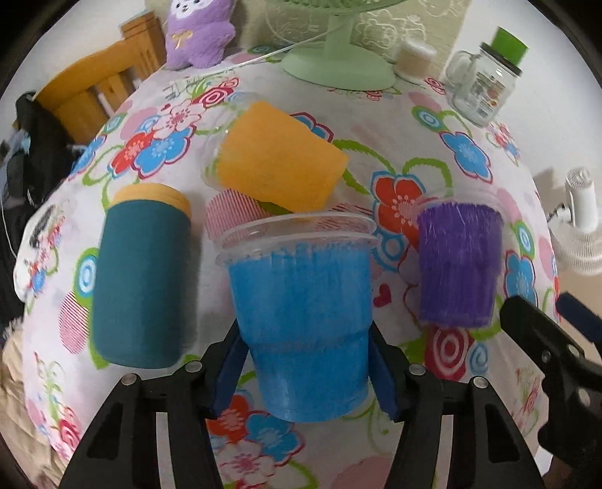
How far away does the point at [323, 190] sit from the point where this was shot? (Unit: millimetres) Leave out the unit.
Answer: 132
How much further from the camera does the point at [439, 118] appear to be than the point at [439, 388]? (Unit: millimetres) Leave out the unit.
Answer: 189
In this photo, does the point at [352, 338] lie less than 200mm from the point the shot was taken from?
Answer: Yes.
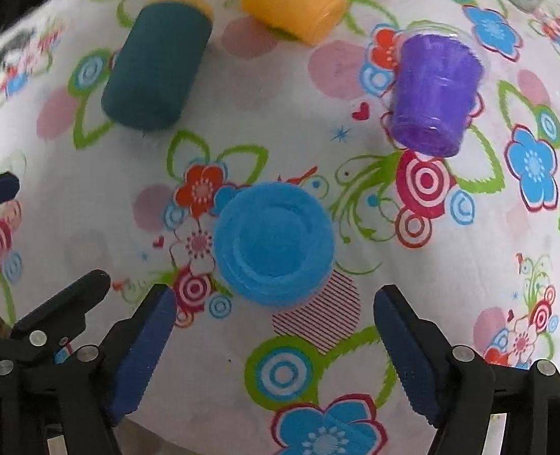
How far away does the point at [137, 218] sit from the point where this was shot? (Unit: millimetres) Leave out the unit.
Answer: 217
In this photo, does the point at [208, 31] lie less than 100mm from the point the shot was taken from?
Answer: No.
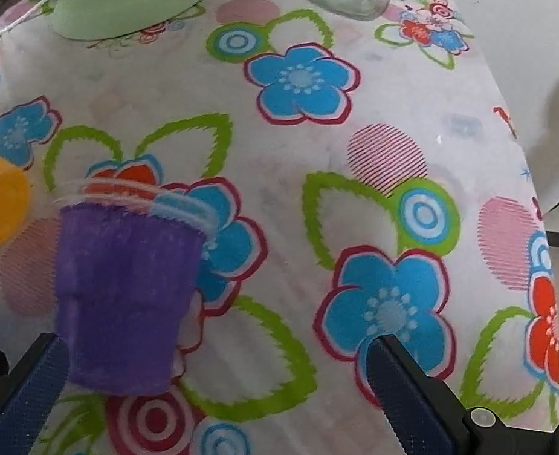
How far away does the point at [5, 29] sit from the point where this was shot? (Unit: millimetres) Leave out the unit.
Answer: 301
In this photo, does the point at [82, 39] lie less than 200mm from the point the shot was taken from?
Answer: No.
